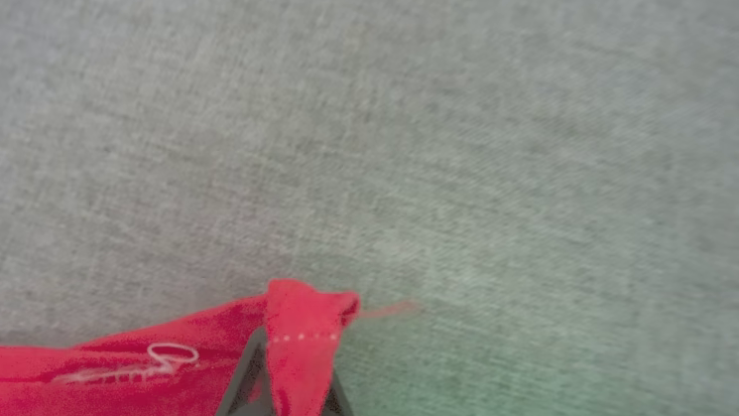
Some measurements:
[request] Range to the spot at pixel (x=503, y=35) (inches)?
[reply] It's 5in away.
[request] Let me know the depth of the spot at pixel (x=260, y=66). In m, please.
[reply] Close to 0.12m.
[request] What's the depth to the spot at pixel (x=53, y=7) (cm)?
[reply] Around 11cm.
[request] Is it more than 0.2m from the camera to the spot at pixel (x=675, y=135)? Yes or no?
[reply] no
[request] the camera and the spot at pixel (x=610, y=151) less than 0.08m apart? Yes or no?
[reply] no
